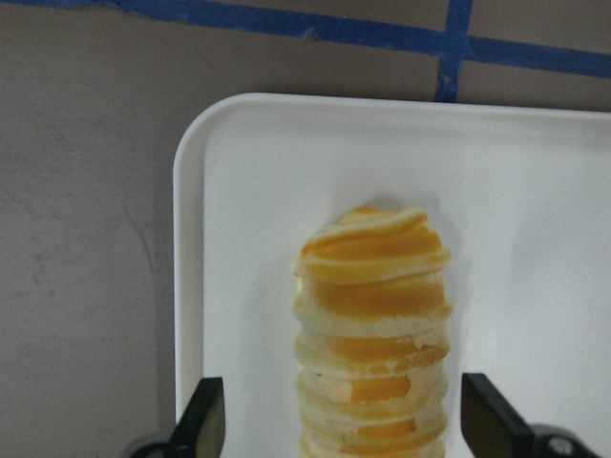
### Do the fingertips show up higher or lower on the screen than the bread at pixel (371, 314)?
lower

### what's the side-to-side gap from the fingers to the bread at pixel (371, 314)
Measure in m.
0.012 to the right

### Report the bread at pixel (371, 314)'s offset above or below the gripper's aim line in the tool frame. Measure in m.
0.025 up

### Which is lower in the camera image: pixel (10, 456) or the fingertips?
pixel (10, 456)

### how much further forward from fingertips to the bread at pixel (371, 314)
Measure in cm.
0.9

